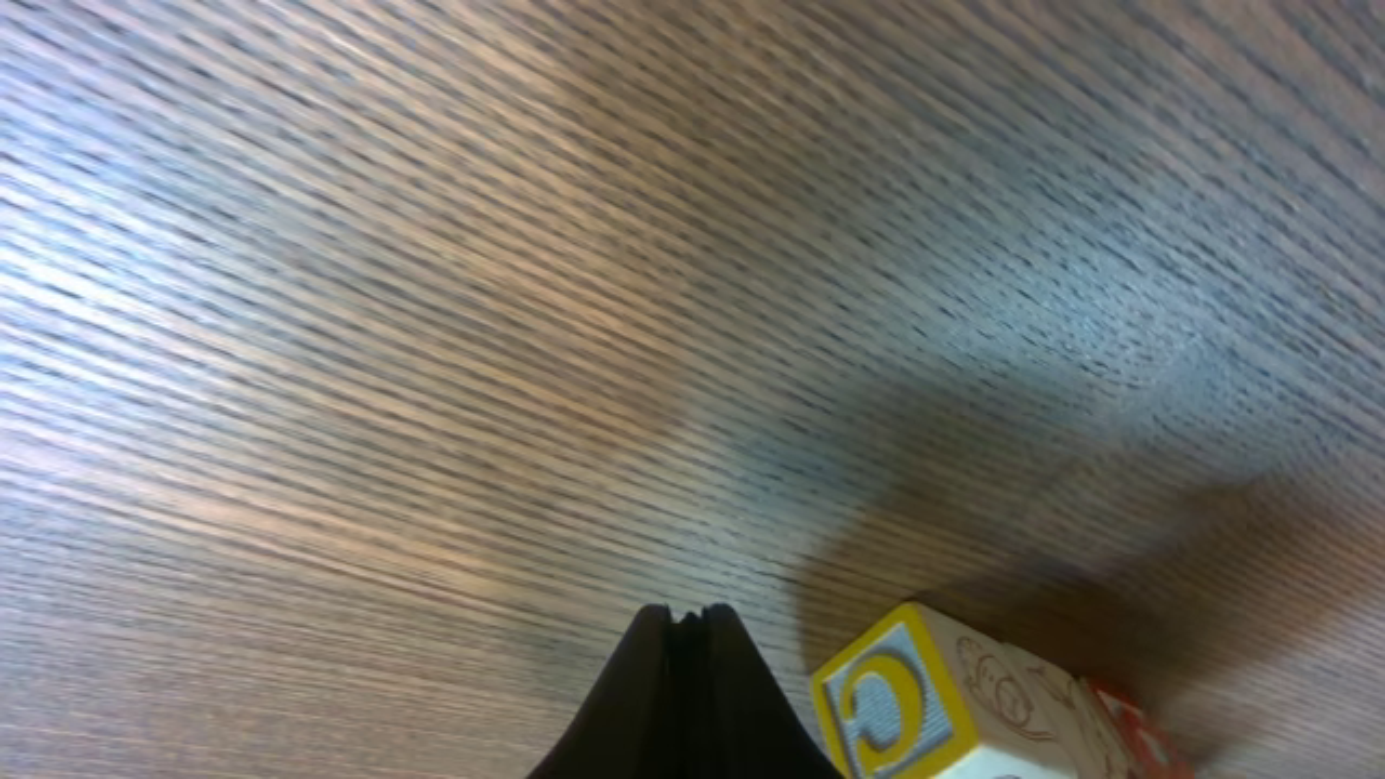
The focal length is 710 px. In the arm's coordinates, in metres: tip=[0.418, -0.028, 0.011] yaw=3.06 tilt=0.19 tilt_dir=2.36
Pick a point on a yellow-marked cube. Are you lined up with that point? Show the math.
Yellow-marked cube: pixel (931, 713)
Where the gripper would land: (668, 517)
Gap right in the image ~ 0.041 m
Gap up in the image ~ -0.028 m
Image right, in the arm's axes = (cos(yaw), sin(yaw)) = (cos(3.06), sin(3.06)) = (-0.997, 0.082)
Image up, in the arm's axes = (-sin(yaw), cos(yaw)) = (-0.082, -0.997)
Move = gap right * image right + gap up * image up = 0.041 * (-0.997, 0.082) + (-0.028) * (-0.082, -0.997) = (-0.039, 0.031) m
Goal = tip + move = (0.418, -0.028) + (-0.039, 0.031) = (0.379, 0.003) m
Length of the move = sqrt((-0.039)**2 + 0.031**2) = 0.050 m
Lined up (within 0.02 m)? 0.050 >= 0.02, so no
